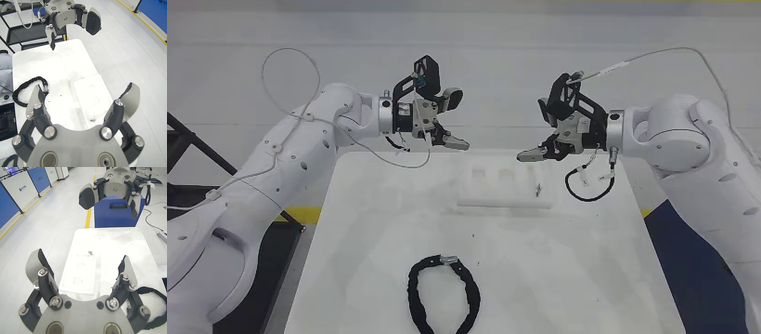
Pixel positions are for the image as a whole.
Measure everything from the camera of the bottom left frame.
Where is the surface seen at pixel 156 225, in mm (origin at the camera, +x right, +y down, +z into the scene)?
(1503, -505, 1445)

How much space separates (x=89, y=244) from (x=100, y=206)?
1.135ft

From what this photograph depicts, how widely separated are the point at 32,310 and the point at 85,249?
0.56 metres

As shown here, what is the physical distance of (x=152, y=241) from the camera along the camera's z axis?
4.082 ft

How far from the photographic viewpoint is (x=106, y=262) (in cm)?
51.3

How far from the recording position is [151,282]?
397mm

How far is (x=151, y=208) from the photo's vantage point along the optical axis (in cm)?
183.9

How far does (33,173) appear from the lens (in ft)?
9.95

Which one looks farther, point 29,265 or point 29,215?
point 29,215

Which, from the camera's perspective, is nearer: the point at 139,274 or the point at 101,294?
the point at 101,294

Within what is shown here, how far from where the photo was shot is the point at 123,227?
0.69 metres

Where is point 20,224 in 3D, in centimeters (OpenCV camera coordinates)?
(-197.1, -81.3, 229.3)

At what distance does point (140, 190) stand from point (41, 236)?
76.84 inches

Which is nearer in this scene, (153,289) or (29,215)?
(153,289)

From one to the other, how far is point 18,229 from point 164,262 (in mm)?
3392

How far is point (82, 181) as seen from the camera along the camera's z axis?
4.05m

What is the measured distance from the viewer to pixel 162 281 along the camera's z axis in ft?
1.26
